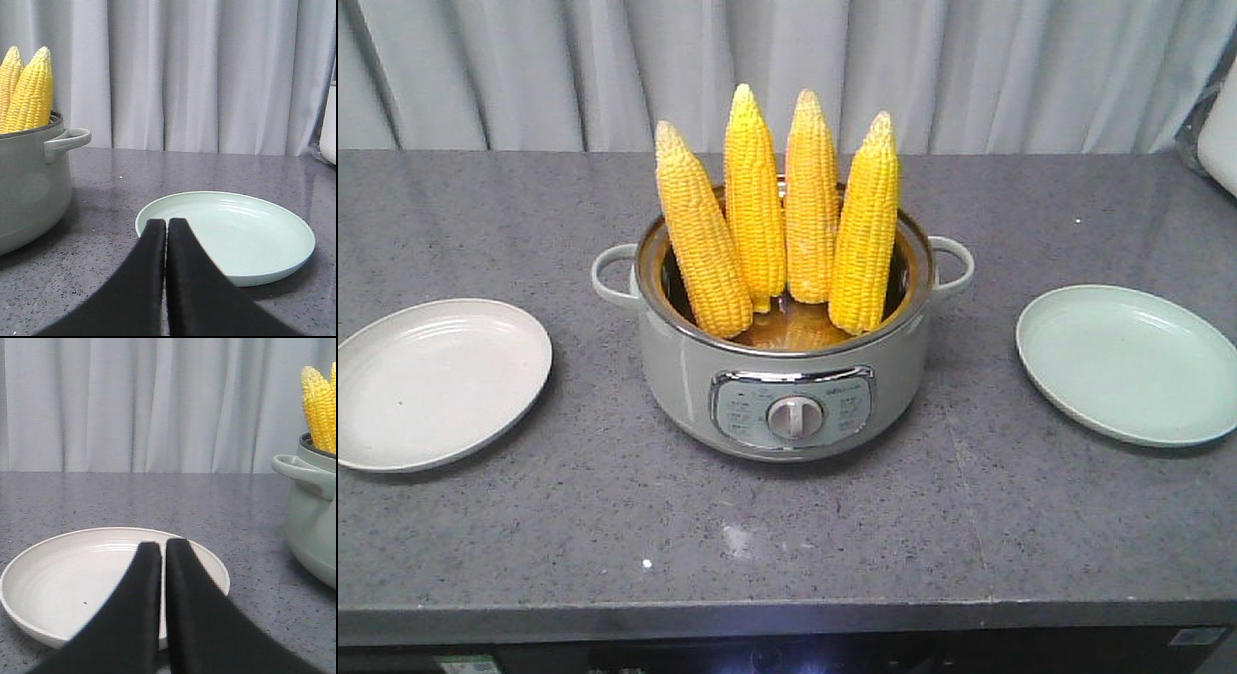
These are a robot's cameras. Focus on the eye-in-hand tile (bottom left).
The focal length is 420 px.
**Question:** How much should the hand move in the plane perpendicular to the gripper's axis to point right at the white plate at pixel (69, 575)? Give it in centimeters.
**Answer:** left by 8.6, down by 17.8

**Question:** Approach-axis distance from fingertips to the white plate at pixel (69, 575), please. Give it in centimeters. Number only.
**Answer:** 23.5

